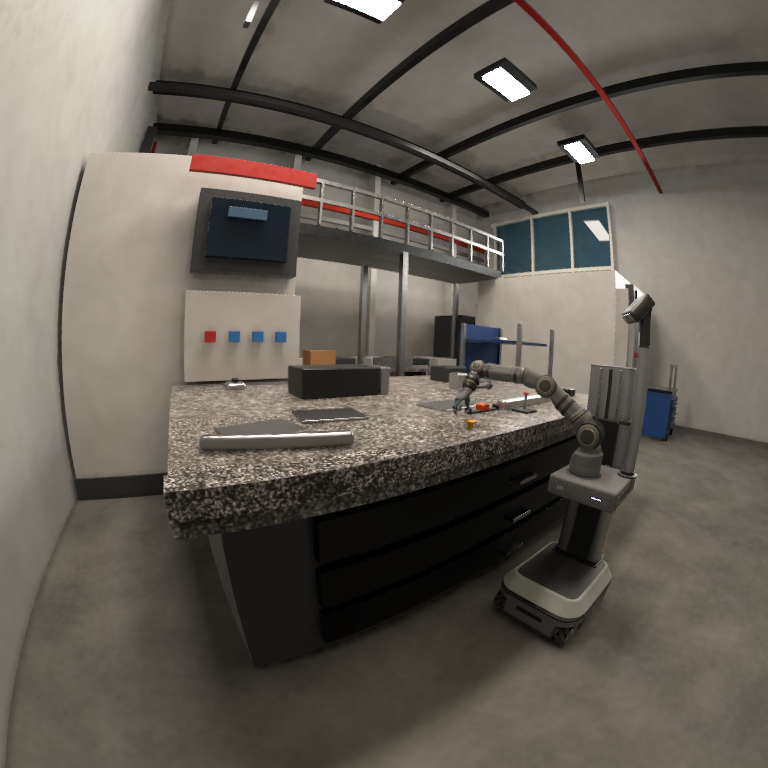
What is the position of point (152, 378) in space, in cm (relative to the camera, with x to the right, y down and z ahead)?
(-170.9, -4.1, 212.6)

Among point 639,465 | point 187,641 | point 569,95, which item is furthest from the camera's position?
point 569,95

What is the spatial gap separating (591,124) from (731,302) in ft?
13.506

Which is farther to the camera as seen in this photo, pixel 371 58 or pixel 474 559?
pixel 371 58

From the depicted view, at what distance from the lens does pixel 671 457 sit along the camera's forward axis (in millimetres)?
3234

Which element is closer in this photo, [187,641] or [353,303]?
[187,641]

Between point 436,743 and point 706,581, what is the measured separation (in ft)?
5.770

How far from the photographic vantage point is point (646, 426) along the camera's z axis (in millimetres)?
4190

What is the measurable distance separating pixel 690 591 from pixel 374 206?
7.753 meters

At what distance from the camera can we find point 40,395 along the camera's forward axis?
1366mm

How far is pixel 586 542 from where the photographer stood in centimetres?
126.9

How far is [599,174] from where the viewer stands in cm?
558.1

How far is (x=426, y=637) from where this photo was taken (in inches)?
45.81

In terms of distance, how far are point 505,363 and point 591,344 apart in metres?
1.851

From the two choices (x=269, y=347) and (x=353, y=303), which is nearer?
(x=269, y=347)

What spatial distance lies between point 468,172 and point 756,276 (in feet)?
19.957

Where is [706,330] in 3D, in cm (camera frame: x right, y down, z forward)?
(607.2, -100.7, 434.5)

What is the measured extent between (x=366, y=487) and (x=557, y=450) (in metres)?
1.400

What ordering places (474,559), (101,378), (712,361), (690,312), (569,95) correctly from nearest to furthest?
1. (474,559)
2. (101,378)
3. (569,95)
4. (712,361)
5. (690,312)

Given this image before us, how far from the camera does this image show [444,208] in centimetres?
822.5

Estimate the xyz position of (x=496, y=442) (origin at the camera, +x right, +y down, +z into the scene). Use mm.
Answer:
(367, 191, 1063)

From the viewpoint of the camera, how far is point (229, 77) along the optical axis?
3.337 m

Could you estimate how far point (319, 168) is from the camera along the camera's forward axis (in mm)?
6170
